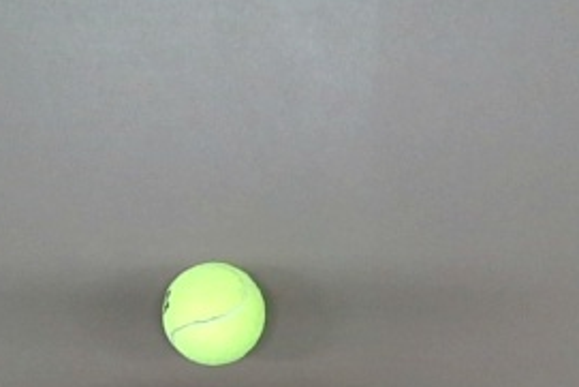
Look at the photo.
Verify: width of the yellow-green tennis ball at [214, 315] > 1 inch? Yes.
